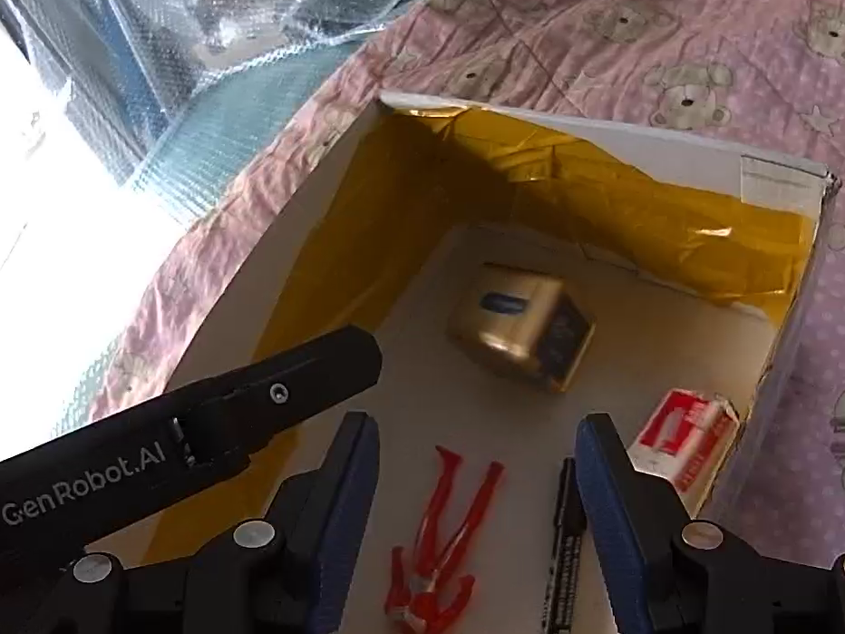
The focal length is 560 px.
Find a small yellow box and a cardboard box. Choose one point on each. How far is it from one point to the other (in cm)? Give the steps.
Small yellow box: at (516, 322), depth ≈ 26.4 cm
Cardboard box: at (683, 240), depth ≈ 24.7 cm
Gap in the image plane ≈ 8.6 cm
Depth gap = 26.4 - 24.7 = 1.7 cm
Distance = √(gap in the image plane² + depth gap²) = √(8.6² + 1.7²) = 8.8 cm
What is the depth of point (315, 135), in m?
0.456
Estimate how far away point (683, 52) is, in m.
0.364
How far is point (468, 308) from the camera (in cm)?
28.2
